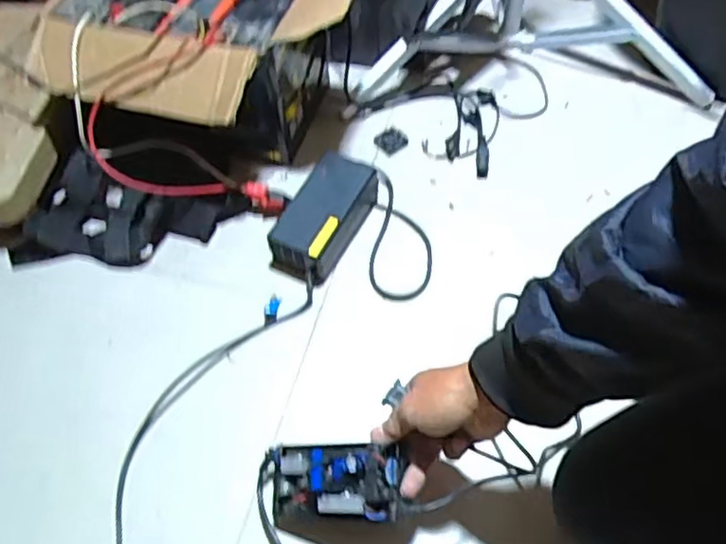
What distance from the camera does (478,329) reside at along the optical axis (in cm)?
78.3

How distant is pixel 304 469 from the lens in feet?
2.015

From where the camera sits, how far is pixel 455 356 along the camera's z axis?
0.771 metres

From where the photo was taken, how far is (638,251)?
354mm

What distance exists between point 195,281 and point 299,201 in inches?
6.73

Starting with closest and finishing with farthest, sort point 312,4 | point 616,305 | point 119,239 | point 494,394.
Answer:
1. point 616,305
2. point 494,394
3. point 312,4
4. point 119,239

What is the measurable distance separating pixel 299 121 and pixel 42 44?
33.7cm

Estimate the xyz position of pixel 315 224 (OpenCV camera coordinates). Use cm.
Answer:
(-5.9, -5.9, 78.5)

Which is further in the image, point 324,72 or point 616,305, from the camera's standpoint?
point 324,72

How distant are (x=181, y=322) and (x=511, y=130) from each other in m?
0.548

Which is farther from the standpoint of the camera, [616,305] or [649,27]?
[649,27]

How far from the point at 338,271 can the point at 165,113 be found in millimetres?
288

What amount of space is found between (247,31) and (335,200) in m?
0.230

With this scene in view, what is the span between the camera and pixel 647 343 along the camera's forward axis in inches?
14.24

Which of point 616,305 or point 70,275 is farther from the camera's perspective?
point 70,275

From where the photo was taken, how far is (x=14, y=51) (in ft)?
3.014

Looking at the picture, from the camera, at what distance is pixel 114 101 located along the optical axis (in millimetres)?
779

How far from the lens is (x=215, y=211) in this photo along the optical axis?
0.861 metres

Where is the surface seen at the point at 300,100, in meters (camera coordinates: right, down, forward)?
(-0.088, -0.242, 0.894)

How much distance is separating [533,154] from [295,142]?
346 mm

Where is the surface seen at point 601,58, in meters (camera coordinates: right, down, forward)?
(0.374, -0.335, 0.991)

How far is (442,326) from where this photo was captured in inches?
30.99

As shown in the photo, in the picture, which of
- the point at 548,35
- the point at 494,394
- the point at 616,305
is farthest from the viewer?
the point at 548,35
